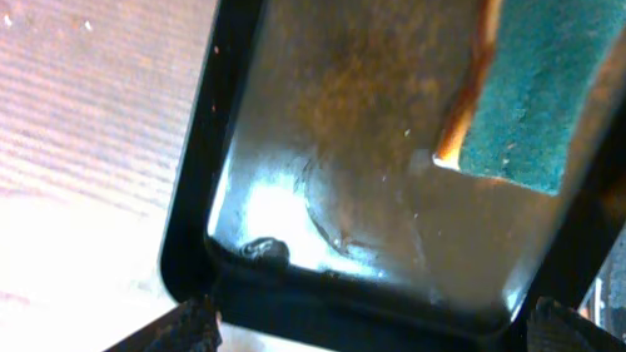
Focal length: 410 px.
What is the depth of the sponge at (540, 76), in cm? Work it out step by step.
True span ≈ 5.0 cm
Edge pixels: (473, 57), (588, 91)
Span in pixels = sqrt((588 - 473)^2 + (91 - 57)^2) = 120 px
Depth = focal length * true span / span in pixels = 410 * 5.0 / 120 = 17.1 cm
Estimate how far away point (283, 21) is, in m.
0.183
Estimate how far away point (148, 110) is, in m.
0.195
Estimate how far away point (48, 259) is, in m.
0.215
